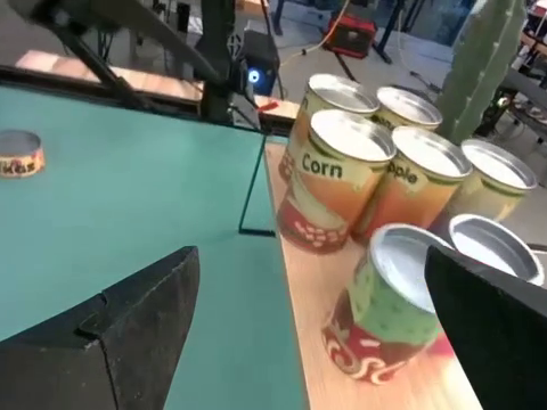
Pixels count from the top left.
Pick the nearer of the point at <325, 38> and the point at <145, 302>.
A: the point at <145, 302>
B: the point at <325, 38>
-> A
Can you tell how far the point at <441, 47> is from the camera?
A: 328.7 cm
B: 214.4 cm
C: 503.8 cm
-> C
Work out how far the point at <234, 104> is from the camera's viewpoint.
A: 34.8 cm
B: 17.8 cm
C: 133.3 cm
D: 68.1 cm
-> D
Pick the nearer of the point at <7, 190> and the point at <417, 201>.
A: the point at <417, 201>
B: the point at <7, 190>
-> A
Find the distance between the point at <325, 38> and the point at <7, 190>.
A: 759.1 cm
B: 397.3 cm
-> B
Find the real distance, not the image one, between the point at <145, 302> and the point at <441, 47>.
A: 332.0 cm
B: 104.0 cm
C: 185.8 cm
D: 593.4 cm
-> D
